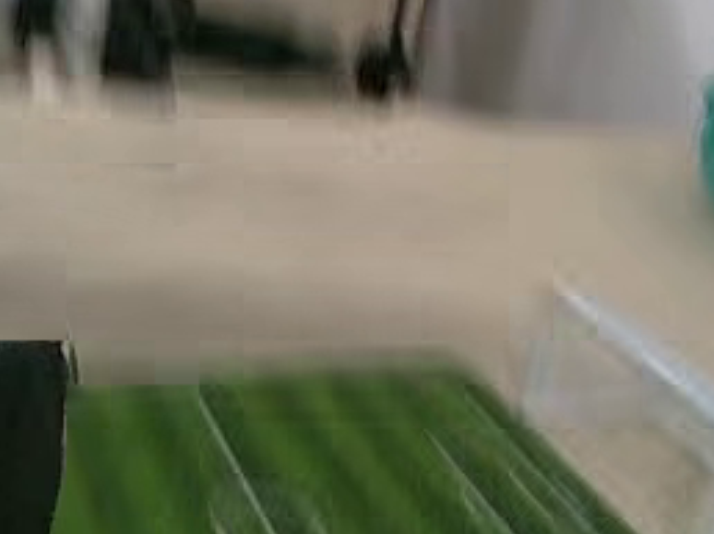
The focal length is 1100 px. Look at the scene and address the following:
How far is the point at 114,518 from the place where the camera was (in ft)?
1.034

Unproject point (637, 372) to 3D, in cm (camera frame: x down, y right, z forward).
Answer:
(4.6, 12.2, 47.0)

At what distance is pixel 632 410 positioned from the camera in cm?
43.9

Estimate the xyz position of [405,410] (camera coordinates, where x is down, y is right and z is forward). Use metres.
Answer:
(0.054, 0.018, 0.406)

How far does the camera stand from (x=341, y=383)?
41.7 cm

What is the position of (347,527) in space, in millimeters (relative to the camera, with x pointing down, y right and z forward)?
(79, -3, 332)

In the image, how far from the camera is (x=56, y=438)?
10.0 cm

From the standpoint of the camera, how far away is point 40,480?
9.6cm

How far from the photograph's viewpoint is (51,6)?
1.349 ft

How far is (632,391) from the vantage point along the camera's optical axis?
17.87 inches

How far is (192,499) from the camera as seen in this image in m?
0.330

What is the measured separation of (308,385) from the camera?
1.345ft
